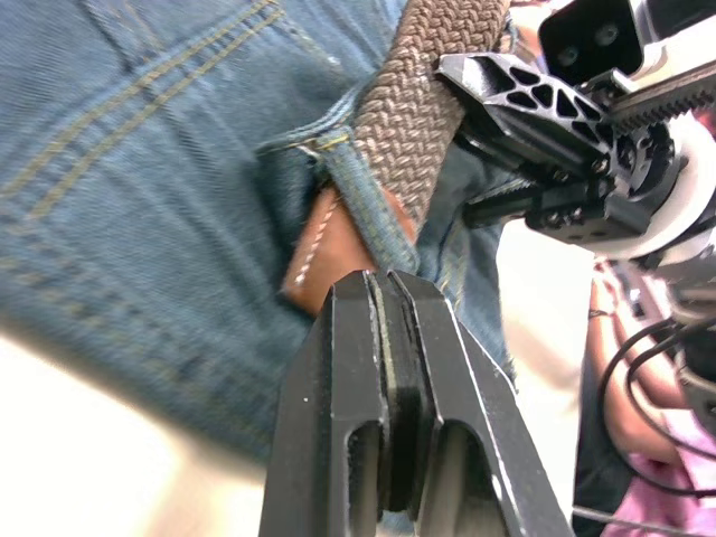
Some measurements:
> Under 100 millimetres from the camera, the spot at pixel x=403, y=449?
Yep.
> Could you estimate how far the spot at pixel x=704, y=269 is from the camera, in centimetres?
20.3
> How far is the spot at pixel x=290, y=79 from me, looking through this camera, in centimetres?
16.2
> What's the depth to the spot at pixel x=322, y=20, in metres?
0.204
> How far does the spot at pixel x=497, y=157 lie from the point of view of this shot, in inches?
6.7
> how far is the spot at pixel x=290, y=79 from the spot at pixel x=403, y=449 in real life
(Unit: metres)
0.142
